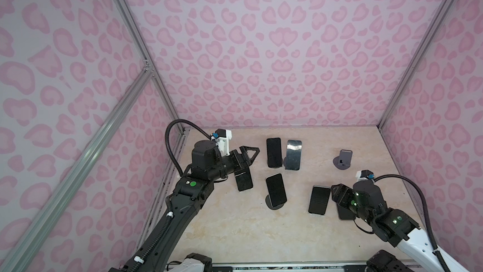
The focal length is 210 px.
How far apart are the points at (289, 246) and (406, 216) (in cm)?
44.8
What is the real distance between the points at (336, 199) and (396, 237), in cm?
22.3
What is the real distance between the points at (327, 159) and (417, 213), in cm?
45.4
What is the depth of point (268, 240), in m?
0.836
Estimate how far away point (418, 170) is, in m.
0.988
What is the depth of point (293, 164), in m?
1.016
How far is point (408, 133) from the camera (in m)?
1.048
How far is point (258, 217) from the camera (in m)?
0.891
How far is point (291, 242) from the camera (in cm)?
83.0
